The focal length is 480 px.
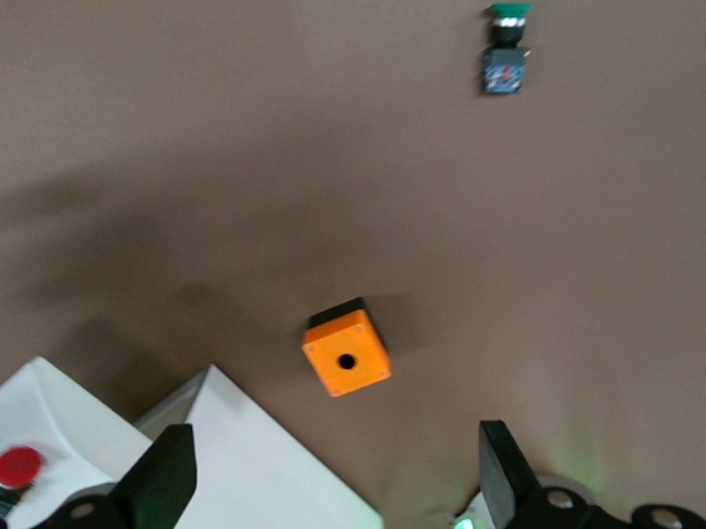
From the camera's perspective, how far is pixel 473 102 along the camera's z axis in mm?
484

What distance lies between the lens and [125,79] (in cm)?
48.7

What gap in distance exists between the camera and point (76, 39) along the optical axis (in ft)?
1.551

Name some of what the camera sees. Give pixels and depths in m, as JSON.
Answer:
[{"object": "drawer", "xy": [55, 408], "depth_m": 0.445}]

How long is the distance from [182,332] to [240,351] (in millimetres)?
74

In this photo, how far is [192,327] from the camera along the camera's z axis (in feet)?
1.975

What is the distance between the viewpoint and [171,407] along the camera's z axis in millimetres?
605

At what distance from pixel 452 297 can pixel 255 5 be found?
14.83 inches

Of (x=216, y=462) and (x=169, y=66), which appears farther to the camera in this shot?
(x=216, y=462)

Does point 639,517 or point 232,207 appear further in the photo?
point 232,207

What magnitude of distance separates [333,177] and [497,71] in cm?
19.5

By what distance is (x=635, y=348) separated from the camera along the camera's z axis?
0.599 meters

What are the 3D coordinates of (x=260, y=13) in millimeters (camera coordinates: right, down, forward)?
(-89, -241, 458)

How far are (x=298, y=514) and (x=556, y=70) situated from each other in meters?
0.565

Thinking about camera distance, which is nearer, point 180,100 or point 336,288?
point 180,100

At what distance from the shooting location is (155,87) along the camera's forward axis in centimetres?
48.9

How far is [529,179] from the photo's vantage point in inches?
20.27

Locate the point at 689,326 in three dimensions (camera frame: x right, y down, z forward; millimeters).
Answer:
(419, 77, 584)
